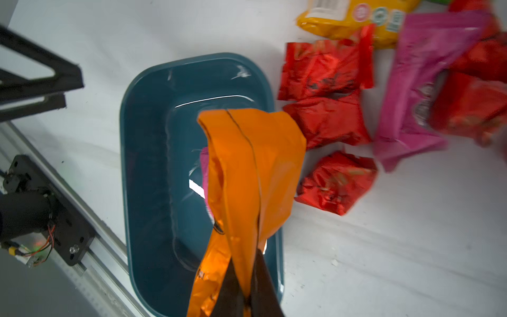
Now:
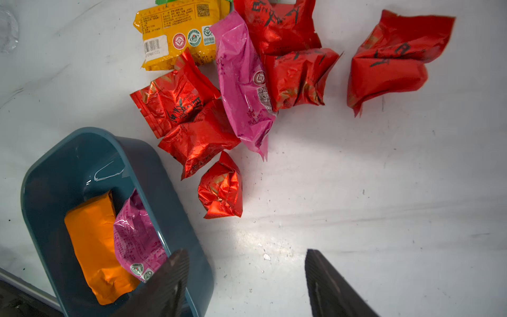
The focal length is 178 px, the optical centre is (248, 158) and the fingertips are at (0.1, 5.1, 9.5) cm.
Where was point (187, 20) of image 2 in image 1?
out of view
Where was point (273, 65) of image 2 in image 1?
[467, 85]
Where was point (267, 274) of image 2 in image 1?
[327, 279]
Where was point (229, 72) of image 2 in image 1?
[416, 70]
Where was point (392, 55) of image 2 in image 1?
out of view
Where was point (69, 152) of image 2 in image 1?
[187, 71]
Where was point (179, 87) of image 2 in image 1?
[346, 60]
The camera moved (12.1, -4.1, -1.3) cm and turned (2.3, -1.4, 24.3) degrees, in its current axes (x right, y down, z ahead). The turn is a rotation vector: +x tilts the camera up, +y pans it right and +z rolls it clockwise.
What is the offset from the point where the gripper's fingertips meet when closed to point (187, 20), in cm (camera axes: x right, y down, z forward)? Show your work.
In image 1: out of view, so can't triangulate
Estimated depth ≈ 18.5 cm
Right of the camera ≈ -6.4 cm
Down from the camera ≈ -13.4 cm
Offset = (right, down, depth) - fingertips = (-6.4, -13.4, 18.5) - (0.1, 5.1, 9.5) = (-6.5, -18.5, 9.0) cm
Between the fingers? no
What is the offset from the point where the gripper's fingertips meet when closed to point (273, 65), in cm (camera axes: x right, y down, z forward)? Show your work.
In image 1: (467, 85)
Lens distortion: small
With the camera's turn undone = (467, 85) rotated by (-2.3, 1.4, -24.3) degrees = (424, 7)
Shift in x = 424 - 273 = 151 px
Pixels from centre = 424 - 248 = 176 px
Depth = (focal length × move right - pixels from centre × move ahead) / shift = (178 × 12.1 - 176 × (-1.3)) / 151 = (2153.8 - (-228.8)) / 151 = 2382.6 / 151 = 15.8 cm
Right of the camera ≈ 2.2 cm
Down from the camera ≈ -7.7 cm
Offset = (right, down, depth) - fingertips = (2.2, -7.7, 15.8) - (0.1, 5.1, 9.5) = (2.1, -12.8, 6.3) cm
Between the fingers? no
